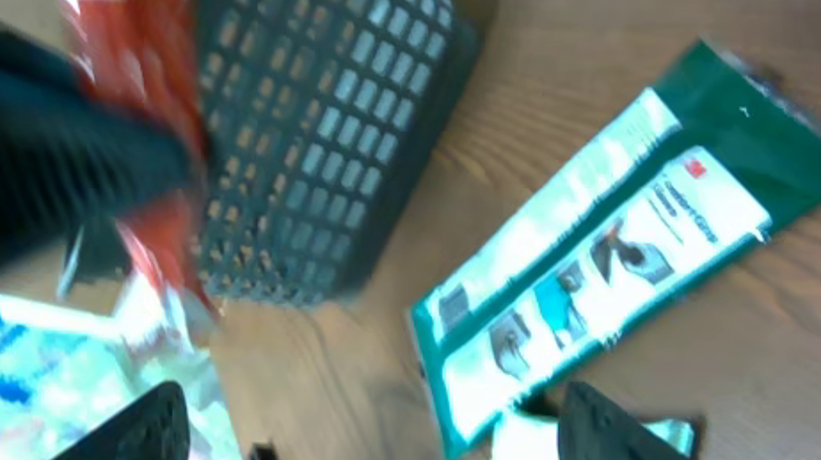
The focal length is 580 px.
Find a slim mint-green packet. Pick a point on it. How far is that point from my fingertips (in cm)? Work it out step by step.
Where the fingertips would meet: at (364, 433), depth ≈ 9.5 cm
Slim mint-green packet: at (704, 169), depth ≈ 31.2 cm
Ahead = object depth - fingertip depth = 31.2 - 9.5 = 21.7 cm
Right of the fingertips ≈ 18.4 cm
Down from the fingertips ≈ -6.3 cm
Total distance = sqrt(ahead^2 + right^2 + down^2) = sqrt(21.7^2 + 18.4^2 + (-6.3)^2) = 29.1 cm
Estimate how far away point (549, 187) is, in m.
0.414
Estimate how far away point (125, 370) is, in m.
1.004
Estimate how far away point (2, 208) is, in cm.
14.7
